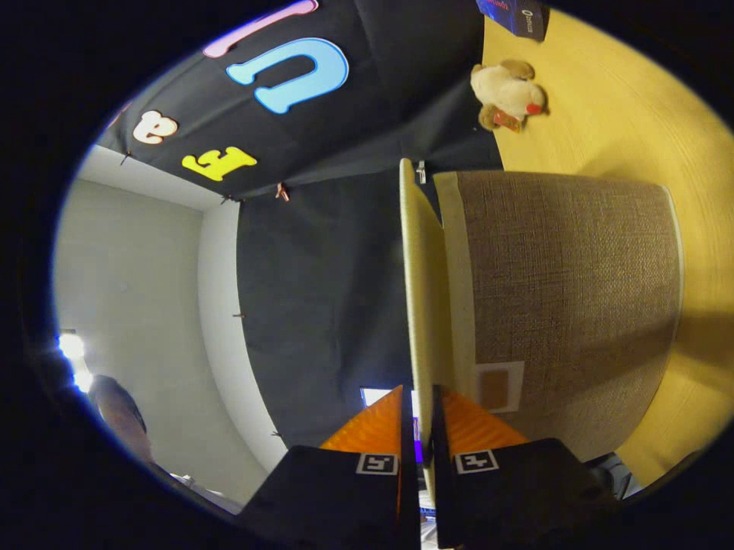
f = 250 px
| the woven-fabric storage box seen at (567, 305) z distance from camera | 9.6 centimeters. |
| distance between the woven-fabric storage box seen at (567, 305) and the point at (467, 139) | 96.6 centimeters. |
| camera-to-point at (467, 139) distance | 78.2 centimeters. |
